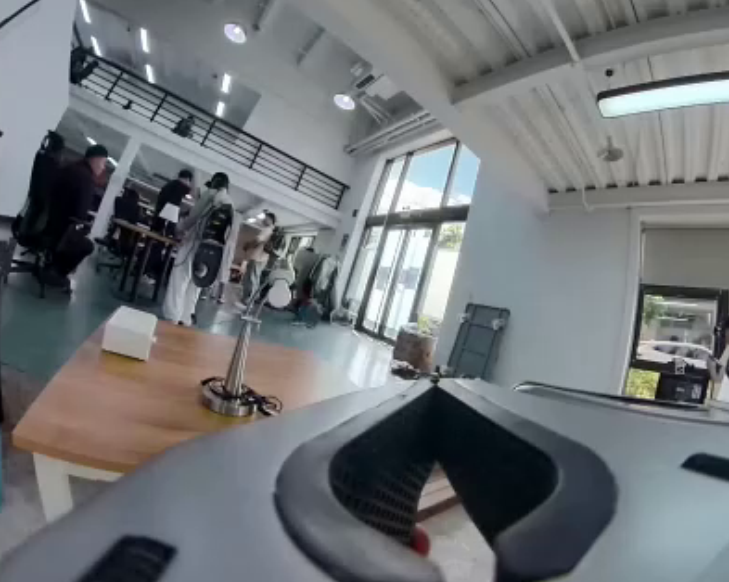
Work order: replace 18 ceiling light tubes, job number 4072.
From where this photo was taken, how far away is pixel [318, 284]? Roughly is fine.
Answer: ~6.9 m
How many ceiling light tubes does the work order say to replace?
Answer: 18 tubes
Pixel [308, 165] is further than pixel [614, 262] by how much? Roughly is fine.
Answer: ~4.8 m
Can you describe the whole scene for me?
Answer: This is a bright, high-ceilinged workspace with a railed upper level and tall windows. A wooden table with a metal lamp and a white box stands in front, and several people are sitting or standing around desks further back. A grey surface with dark gripper jaws fills the bottom of the view.
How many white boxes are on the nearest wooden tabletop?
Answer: There is one white box on it.
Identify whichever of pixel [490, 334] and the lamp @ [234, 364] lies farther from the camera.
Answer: pixel [490, 334]
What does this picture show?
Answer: It shows a tilted view of an open indoor workspace, with a wooden table nearby and people in the background.
